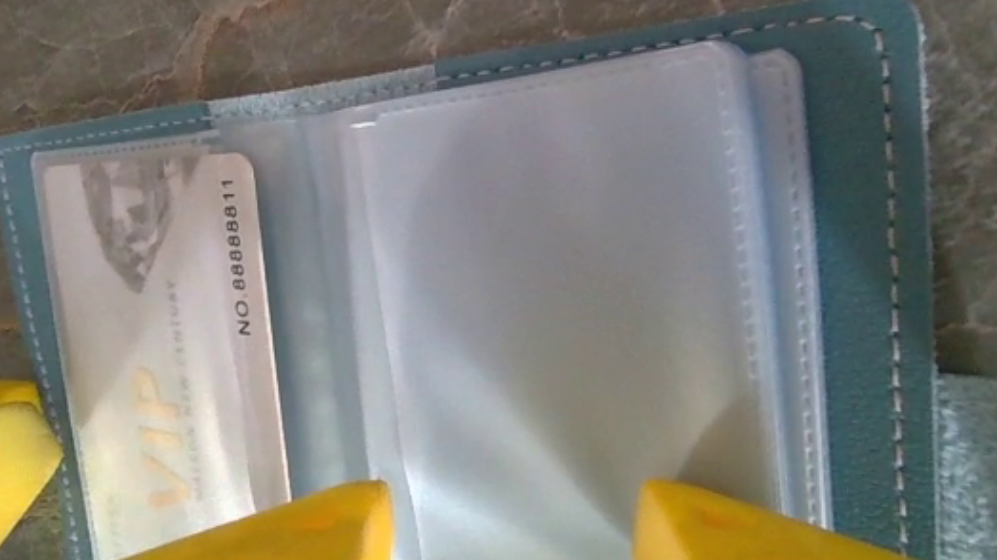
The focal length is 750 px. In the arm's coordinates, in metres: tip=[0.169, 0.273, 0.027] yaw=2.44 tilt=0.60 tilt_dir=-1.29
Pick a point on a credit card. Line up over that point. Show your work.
Credit card: pixel (151, 233)
Where the gripper would land: (543, 495)
Gap right in the picture ≈ -0.072 m
Gap up in the picture ≈ 0.032 m
Picture right, in the arm's axes = (cos(yaw), sin(yaw)) = (cos(2.44), sin(2.44)) = (-0.764, 0.645)
Picture up, in the arm's axes = (-sin(yaw), cos(yaw)) = (-0.645, -0.764)
Move = gap right × picture right + gap up × picture up = -0.072 × (-0.764, 0.645) + 0.032 × (-0.645, -0.764) = (0.034, -0.071) m
New position = tip + move = (0.169, 0.273) + (0.034, -0.071) = (0.203, 0.202) m
Length of the move = √(0.034² + (-0.071)²) = 0.079 m
Lined up already (within 0.02 m)? 0.079 ≥ 0.02, so no
